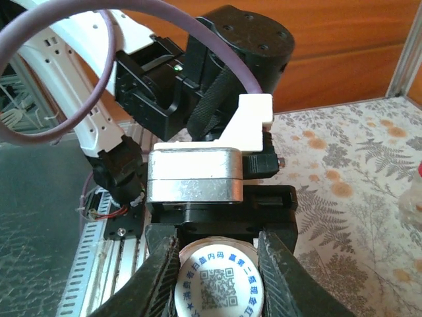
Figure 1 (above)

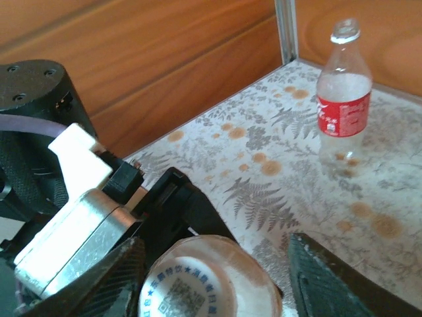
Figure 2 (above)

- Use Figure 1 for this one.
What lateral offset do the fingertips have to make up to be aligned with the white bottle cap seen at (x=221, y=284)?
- 1 mm to the right
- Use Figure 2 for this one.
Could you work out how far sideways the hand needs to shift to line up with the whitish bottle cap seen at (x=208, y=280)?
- 3 mm to the left
